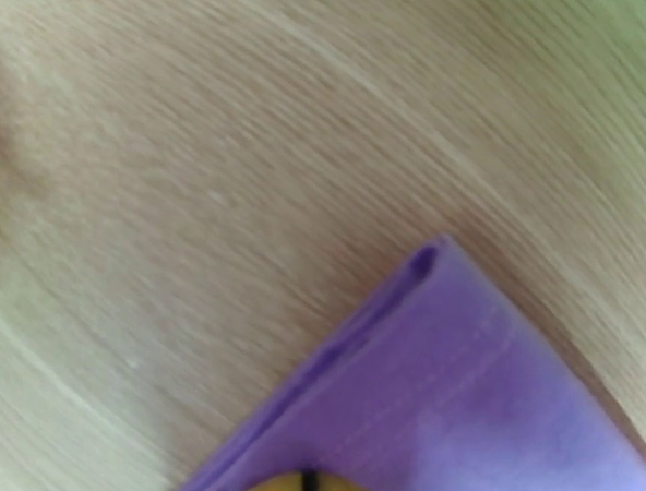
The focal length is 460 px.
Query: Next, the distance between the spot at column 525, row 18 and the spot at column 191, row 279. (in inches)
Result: 3.6
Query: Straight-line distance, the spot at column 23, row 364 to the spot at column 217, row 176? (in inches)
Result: 2.7
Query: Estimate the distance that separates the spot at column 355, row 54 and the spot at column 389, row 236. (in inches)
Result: 1.5
